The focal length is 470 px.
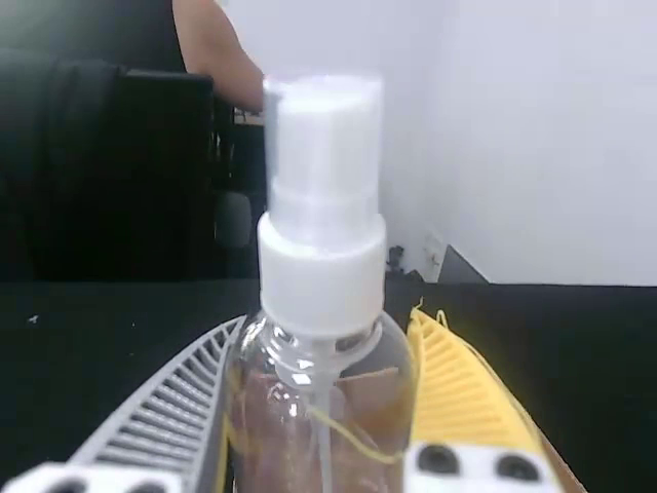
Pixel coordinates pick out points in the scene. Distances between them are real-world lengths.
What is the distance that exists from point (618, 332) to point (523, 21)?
937 mm

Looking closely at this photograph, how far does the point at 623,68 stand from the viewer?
0.87m

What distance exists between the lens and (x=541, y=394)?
36.4 centimetres

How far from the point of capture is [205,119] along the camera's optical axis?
559 mm

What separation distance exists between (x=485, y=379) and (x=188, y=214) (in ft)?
1.81

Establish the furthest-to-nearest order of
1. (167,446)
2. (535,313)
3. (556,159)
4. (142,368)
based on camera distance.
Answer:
(556,159)
(535,313)
(142,368)
(167,446)

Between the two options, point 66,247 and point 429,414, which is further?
point 66,247

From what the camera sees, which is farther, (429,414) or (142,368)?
(142,368)

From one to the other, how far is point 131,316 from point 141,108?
0.806 ft

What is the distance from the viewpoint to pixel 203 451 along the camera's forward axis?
83 millimetres

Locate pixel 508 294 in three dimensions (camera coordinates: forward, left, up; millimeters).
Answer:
(511, -210, -58)

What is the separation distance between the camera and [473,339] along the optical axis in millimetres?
422

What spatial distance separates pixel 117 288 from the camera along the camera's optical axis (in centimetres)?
43.8

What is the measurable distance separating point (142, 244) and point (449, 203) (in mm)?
1070

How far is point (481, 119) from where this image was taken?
1284mm

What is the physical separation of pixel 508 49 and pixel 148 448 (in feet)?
4.33

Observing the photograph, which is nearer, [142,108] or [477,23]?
[142,108]

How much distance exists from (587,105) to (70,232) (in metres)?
0.96

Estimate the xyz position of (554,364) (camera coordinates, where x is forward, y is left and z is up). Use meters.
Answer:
(0.403, -0.205, -0.106)

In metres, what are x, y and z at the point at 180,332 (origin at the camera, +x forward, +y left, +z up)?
(0.385, 0.113, -0.075)

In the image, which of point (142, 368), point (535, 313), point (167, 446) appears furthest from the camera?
point (535, 313)

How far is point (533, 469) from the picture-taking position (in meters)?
0.07

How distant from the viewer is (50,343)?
356 mm
